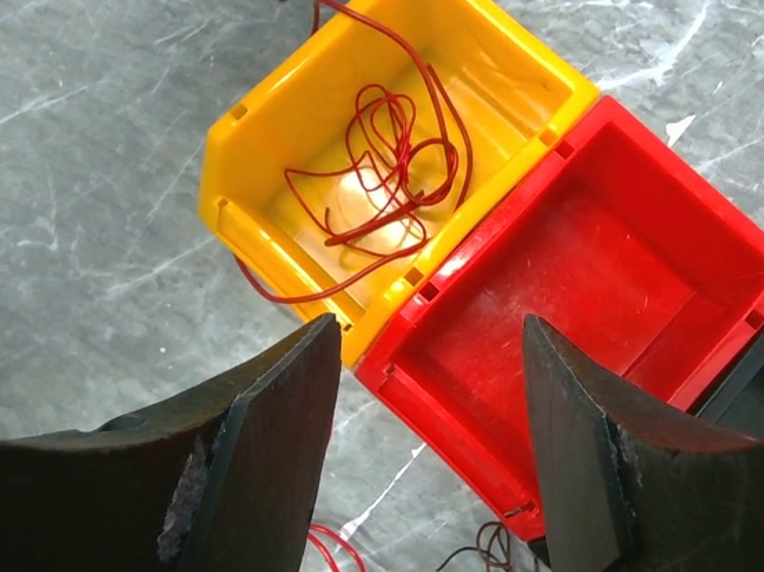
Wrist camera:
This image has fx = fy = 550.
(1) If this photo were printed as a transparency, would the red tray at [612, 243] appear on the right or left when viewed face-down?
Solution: left
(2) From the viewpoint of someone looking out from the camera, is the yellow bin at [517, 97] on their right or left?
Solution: right
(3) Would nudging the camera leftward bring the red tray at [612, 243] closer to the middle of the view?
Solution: no
